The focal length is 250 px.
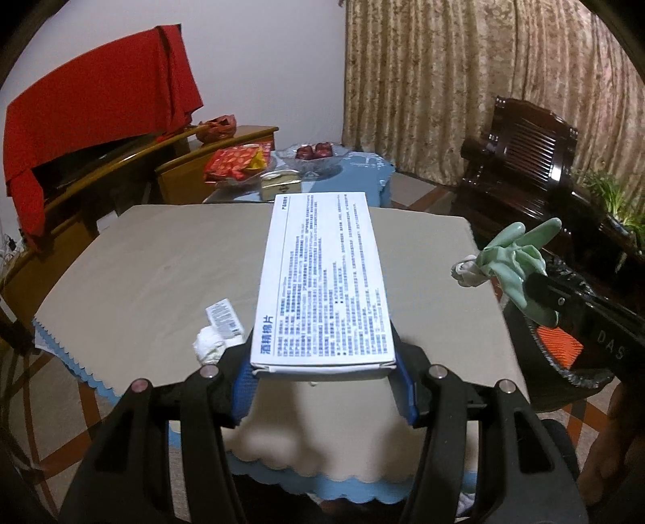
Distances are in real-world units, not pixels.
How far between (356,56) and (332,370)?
284.3 cm

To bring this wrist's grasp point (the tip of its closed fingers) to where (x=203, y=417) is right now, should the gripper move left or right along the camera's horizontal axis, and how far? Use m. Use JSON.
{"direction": "left", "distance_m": 0.034}

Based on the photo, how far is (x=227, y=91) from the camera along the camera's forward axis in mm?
1413

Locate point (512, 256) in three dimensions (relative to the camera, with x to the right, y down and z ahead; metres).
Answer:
(0.142, -0.006, 0.148)

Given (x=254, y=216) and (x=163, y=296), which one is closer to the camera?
(x=163, y=296)

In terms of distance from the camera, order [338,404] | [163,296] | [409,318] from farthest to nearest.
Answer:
[163,296] → [409,318] → [338,404]

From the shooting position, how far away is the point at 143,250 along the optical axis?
56.4cm

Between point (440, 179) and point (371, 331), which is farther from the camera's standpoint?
point (440, 179)

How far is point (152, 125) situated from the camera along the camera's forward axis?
927 millimetres

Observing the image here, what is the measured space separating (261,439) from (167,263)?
0.46 meters

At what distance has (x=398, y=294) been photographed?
42.6cm

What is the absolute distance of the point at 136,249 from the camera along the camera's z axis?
1.867 feet

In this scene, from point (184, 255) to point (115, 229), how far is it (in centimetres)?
49.0

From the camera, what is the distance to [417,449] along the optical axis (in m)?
0.23

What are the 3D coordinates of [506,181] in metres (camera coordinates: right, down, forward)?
(1.354, -0.616, 1.395)

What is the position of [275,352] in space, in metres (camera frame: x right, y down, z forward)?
(-0.018, 0.033, 0.088)

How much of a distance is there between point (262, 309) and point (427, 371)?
0.07 m

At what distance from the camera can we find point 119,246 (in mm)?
593

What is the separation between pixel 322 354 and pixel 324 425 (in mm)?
243

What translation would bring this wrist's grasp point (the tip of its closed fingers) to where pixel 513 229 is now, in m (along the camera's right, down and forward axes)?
(0.150, -0.062, 0.022)

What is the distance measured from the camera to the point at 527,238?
0.490 feet

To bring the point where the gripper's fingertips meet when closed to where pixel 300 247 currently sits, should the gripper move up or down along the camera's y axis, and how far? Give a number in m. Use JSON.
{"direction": "up", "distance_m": 0.043}

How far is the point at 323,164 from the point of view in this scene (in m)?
0.80

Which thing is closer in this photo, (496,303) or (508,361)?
(508,361)

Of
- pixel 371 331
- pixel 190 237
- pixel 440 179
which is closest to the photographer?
pixel 371 331

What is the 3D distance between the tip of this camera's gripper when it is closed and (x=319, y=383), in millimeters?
220

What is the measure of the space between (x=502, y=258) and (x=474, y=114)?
85.33 inches
